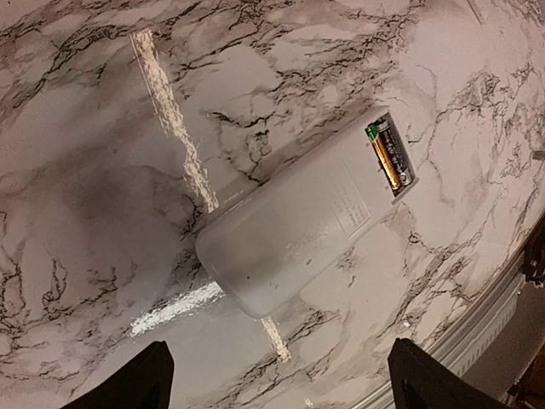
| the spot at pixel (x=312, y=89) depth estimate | 14.4 centimetres |
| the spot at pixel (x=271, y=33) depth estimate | 13.0 centimetres |
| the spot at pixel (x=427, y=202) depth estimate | 19.1 centimetres |
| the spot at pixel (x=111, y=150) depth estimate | 11.4 centimetres |
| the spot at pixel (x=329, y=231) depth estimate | 14.0 centimetres |
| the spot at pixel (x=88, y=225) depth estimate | 11.5 centimetres |
